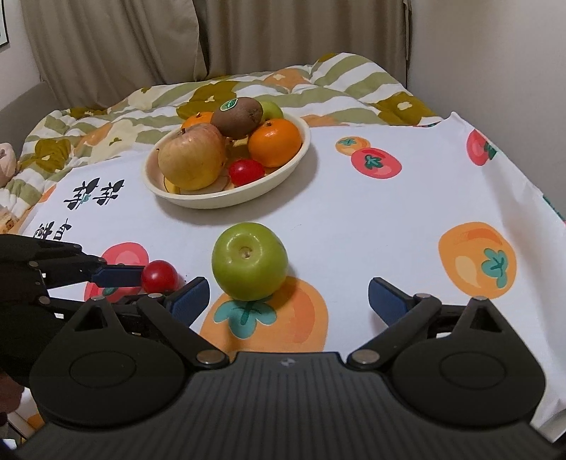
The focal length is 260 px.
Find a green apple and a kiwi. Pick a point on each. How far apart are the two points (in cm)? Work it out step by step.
Green apple: at (250, 261), depth ≈ 16.1 cm
Kiwi: at (238, 115), depth ≈ 25.3 cm
Gap in the image plane ≈ 13.4 cm
Depth gap = 25.3 - 16.1 = 9.2 cm
Distance = √(gap in the image plane² + depth gap²) = √(13.4² + 9.2²) = 16.3 cm
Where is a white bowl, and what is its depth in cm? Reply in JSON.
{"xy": [225, 198], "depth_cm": 22.5}
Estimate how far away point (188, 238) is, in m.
0.235
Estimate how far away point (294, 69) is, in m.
1.089
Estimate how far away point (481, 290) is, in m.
0.166
